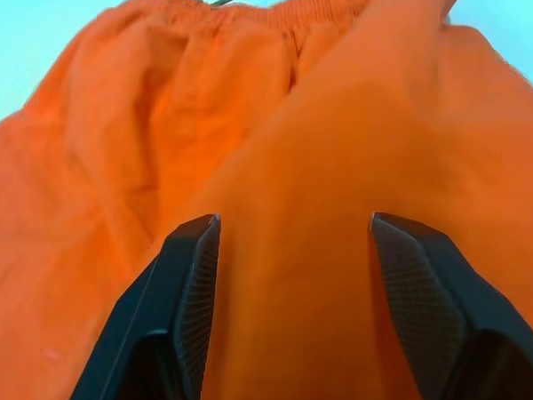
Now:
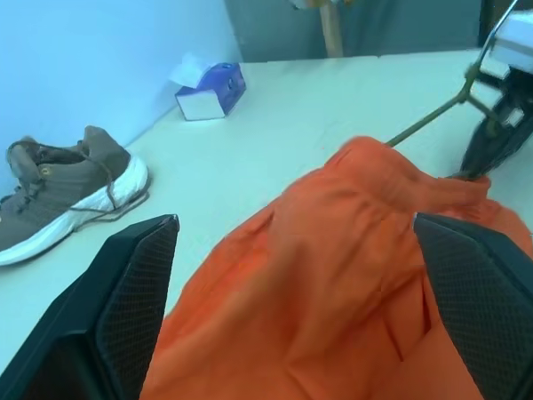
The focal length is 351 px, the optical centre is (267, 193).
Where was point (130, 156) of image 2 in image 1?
out of view
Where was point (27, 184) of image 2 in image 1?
out of view
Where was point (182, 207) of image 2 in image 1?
out of view
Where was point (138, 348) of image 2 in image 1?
on the gripper
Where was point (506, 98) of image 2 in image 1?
out of view
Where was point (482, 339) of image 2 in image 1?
on the gripper
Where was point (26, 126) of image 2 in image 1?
out of view
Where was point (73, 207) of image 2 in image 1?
out of view
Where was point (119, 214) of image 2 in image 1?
out of view
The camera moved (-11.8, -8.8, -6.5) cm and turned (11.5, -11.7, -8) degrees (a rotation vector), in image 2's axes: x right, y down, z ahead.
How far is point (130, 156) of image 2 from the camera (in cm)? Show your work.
Same point in image 1: out of view, so can't triangulate
Estimated depth ≈ 51.3 cm
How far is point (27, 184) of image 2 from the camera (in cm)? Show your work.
Same point in image 1: out of view, so can't triangulate
Estimated depth ≈ 43.3 cm
